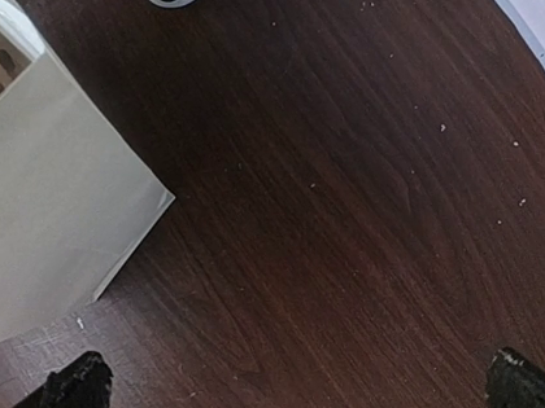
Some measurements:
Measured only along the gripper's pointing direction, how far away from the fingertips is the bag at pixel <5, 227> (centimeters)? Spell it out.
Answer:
Four centimetres
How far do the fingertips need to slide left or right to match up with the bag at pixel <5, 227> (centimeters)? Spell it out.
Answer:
Nine centimetres left
